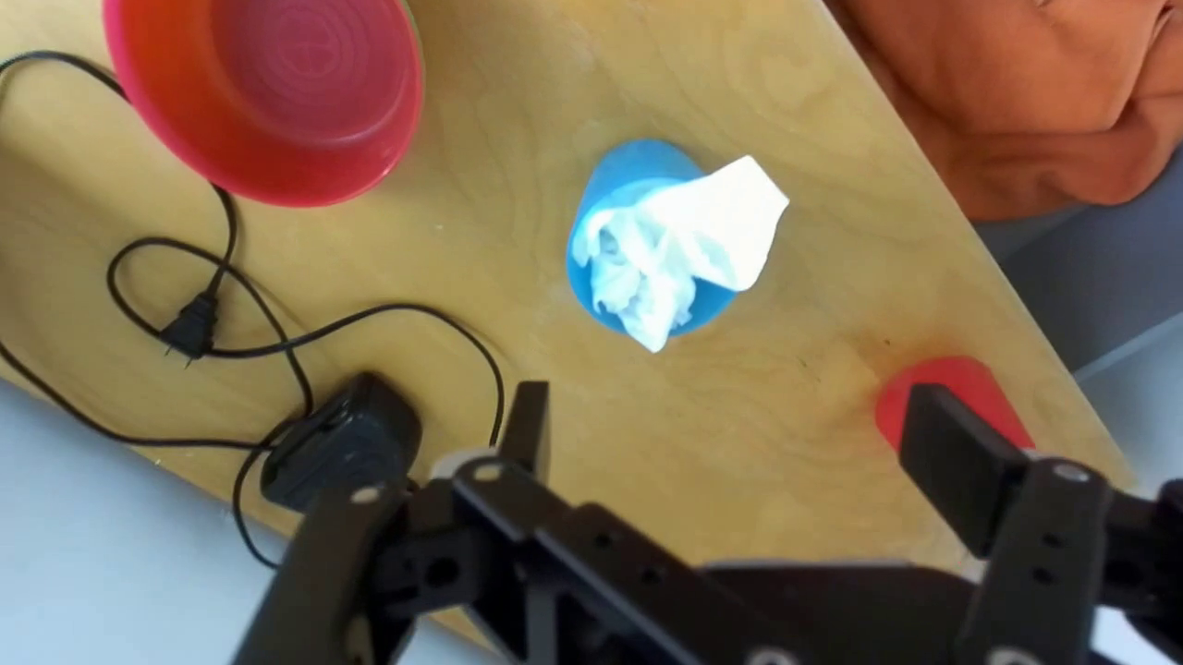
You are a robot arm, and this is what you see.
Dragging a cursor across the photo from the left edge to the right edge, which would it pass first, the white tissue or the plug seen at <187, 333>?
the plug
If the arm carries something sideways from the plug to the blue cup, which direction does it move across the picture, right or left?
right
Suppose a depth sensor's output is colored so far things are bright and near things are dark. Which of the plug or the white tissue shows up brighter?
the plug
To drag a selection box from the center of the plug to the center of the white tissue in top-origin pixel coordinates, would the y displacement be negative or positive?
negative
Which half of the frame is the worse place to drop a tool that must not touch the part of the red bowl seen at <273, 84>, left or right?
left
